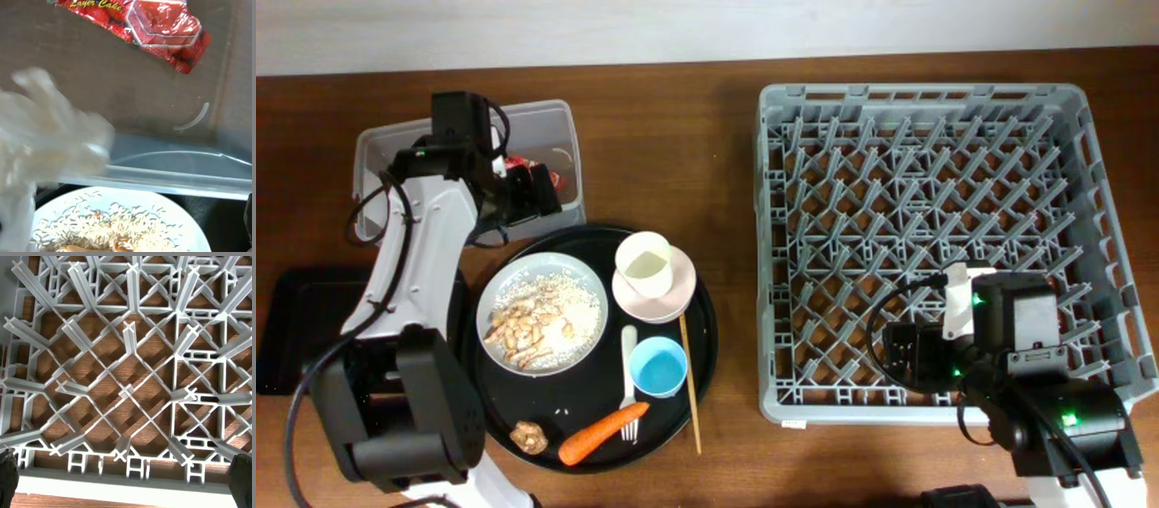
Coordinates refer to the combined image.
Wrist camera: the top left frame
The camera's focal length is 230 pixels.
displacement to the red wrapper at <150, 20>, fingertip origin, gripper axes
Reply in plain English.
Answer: 11 mm right, 69 mm up and 119 mm forward, gripper frame.
